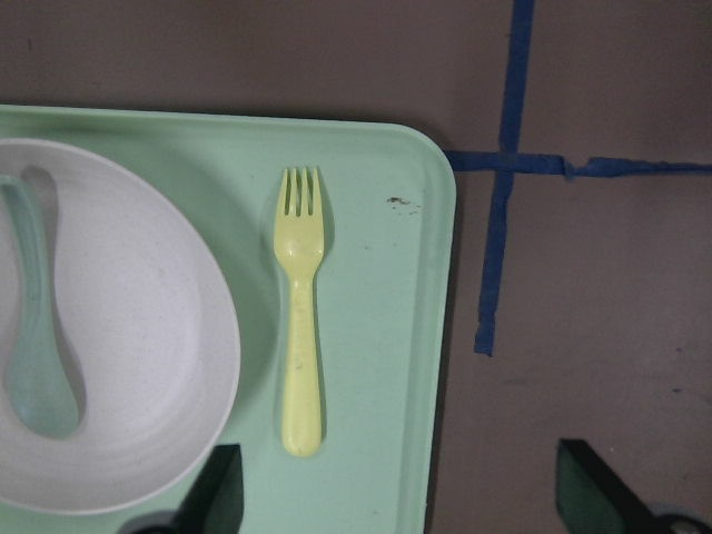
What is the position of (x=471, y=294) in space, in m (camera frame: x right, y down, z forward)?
(0.060, 0.013, 0.272)

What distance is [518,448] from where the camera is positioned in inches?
11.40

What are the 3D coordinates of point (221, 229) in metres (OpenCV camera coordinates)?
(-0.070, -0.020, 0.267)

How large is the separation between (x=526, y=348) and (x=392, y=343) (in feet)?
0.237

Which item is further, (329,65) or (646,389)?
(646,389)

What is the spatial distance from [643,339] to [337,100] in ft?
0.666

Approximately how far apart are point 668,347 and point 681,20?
0.163 meters

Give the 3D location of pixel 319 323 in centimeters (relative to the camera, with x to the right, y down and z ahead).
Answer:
(-2.0, 2.9, 27.6)

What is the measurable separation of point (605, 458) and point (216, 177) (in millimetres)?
263

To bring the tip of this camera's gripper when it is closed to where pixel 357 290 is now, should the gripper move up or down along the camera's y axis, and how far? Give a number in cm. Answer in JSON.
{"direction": "up", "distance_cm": 4.6}

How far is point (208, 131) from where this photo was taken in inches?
10.12

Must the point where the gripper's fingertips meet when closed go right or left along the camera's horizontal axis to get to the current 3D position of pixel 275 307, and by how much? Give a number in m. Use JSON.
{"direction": "left", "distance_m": 0.056}

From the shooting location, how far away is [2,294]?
0.895 ft

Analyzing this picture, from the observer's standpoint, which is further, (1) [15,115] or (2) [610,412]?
(2) [610,412]

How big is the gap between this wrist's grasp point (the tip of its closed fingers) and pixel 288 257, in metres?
0.128

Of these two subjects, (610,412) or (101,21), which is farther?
(610,412)

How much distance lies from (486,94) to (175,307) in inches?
7.58

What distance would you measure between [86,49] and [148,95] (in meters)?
0.036

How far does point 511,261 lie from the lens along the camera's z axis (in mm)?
269

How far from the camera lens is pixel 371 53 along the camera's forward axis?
24.8 centimetres

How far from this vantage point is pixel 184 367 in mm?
281

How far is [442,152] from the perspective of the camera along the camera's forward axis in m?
0.247

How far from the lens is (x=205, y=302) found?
0.269m

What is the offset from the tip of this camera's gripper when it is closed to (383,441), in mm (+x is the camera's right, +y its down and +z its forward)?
(2, 39, 129)

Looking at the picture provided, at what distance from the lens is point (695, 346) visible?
0.900 feet
